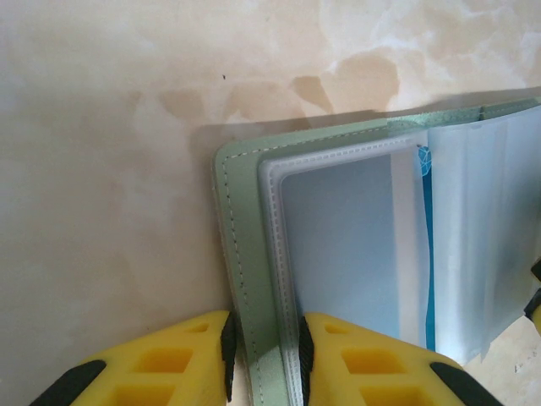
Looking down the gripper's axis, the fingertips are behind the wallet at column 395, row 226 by 2.5 centimeters.
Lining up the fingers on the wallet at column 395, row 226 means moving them 4.1 centimeters to the right and 1.9 centimeters up.
